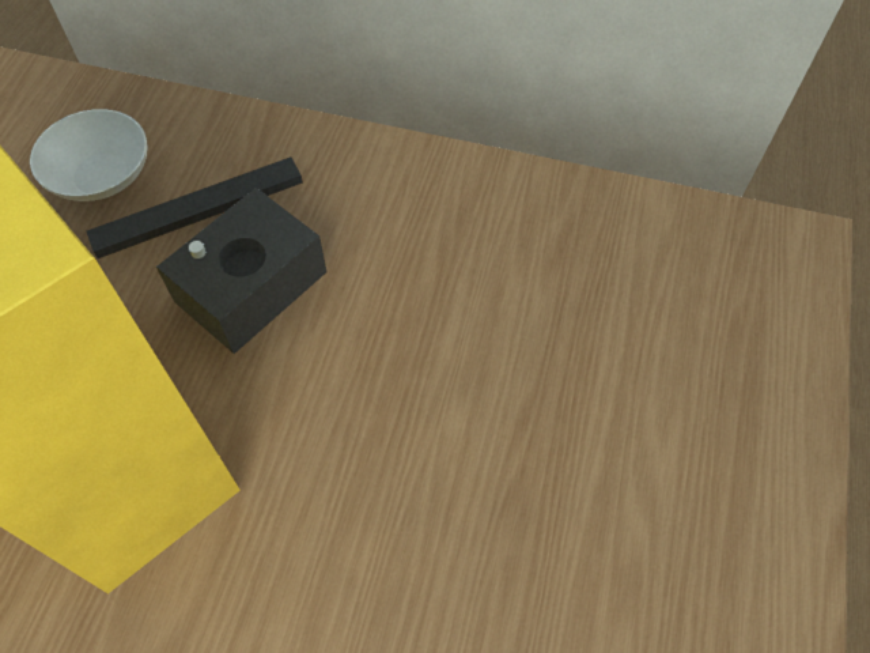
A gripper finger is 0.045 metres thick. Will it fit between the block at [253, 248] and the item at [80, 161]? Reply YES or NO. YES
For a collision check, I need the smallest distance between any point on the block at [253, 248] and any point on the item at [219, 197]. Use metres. approximately 0.027 metres
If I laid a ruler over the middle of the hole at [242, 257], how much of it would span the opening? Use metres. approximately 0.032 metres
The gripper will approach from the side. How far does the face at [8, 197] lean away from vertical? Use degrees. approximately 90°
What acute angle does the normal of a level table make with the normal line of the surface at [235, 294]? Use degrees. approximately 1°
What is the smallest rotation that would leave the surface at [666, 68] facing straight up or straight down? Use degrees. approximately 90°
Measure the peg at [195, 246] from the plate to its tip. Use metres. approximately 0.007 metres
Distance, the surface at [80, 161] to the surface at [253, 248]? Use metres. approximately 0.190 metres
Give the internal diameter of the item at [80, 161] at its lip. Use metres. approximately 0.084 metres
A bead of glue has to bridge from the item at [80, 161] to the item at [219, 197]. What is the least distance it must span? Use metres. approximately 0.018 metres
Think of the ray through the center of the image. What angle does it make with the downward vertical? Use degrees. approximately 30°
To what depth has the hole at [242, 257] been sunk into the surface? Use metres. approximately 0.015 metres
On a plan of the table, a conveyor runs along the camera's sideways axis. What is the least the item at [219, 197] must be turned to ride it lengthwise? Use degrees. approximately 26°
